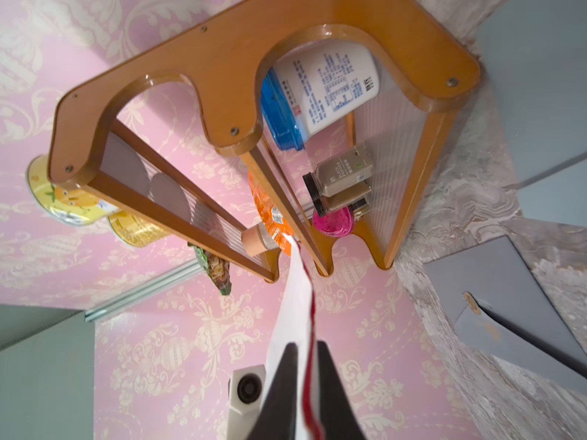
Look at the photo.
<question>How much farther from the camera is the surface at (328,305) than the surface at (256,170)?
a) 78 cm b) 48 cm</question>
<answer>b</answer>
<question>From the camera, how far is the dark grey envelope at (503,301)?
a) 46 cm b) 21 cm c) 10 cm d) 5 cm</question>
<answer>b</answer>
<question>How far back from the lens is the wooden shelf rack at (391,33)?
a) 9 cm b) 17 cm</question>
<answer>b</answer>
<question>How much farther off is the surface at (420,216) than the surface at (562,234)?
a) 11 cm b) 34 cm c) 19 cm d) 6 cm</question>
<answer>c</answer>
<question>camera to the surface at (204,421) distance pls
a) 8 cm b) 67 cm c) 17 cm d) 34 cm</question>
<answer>b</answer>
